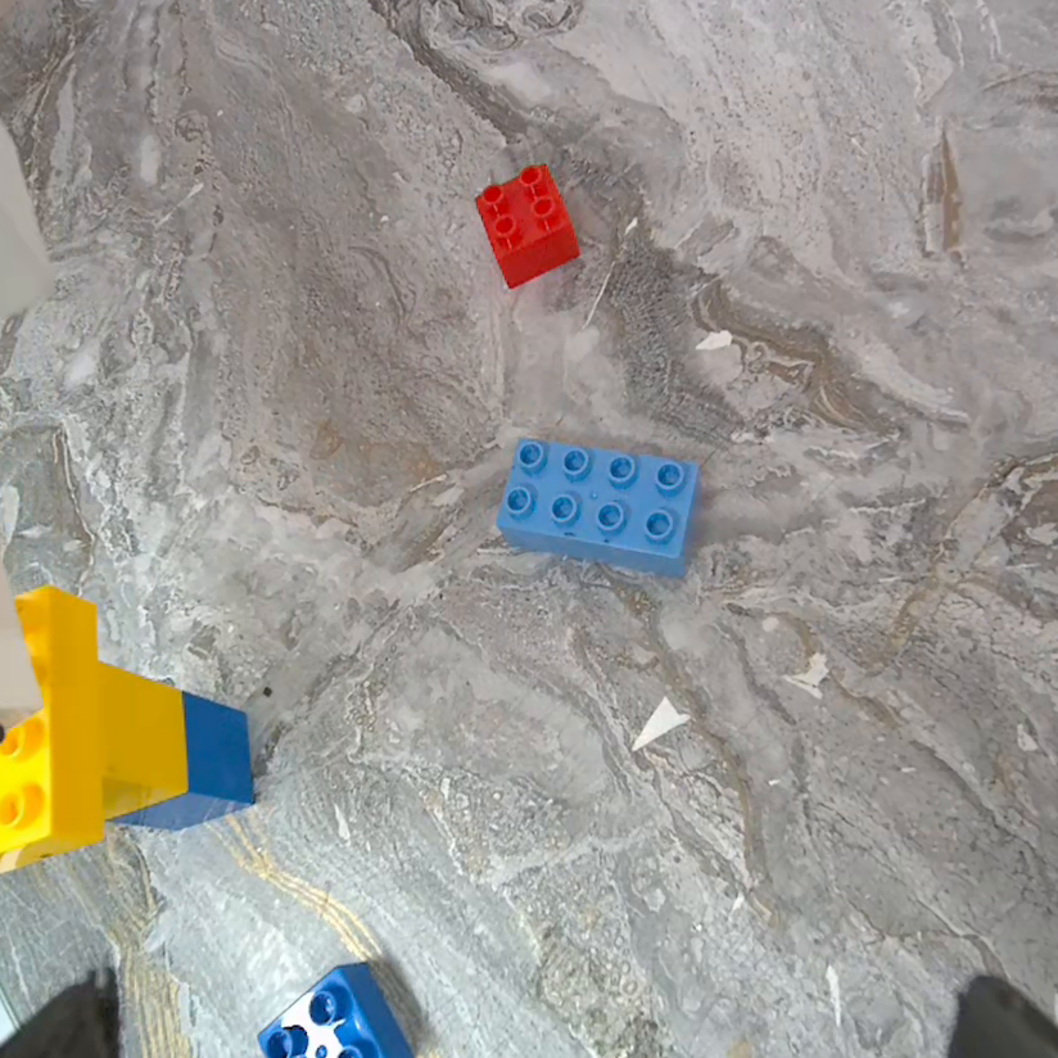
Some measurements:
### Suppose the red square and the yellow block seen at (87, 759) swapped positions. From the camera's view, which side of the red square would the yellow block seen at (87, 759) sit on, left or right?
right

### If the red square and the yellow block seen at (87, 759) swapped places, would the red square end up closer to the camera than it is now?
yes

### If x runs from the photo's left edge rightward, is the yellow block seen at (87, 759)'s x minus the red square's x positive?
no

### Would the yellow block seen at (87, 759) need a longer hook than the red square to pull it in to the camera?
no

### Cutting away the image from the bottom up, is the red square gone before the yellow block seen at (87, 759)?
no

